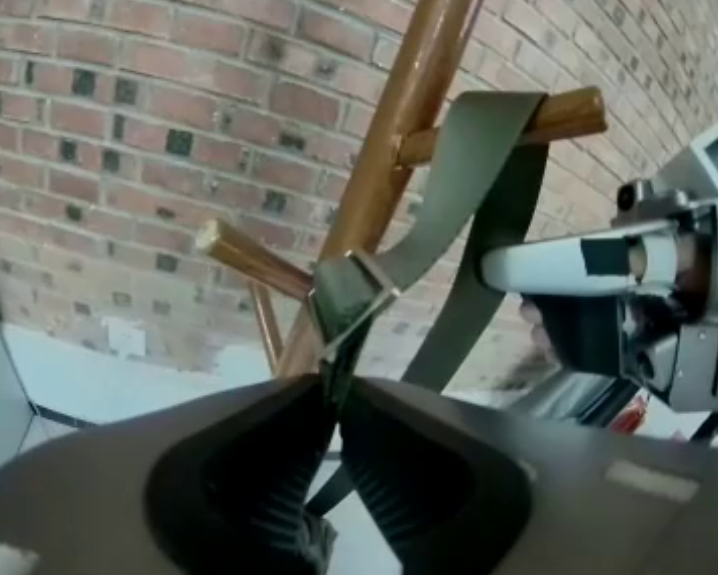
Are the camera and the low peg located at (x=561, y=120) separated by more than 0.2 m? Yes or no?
No.
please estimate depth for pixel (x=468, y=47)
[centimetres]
Somewhere near 39 cm.
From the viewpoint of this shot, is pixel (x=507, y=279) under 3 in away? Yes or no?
No.
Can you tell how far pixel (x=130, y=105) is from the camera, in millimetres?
It's 329 mm away.
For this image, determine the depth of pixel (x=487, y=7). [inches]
Roughly 14 in from the viewpoint.
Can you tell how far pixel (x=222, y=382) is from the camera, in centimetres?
About 75 cm.
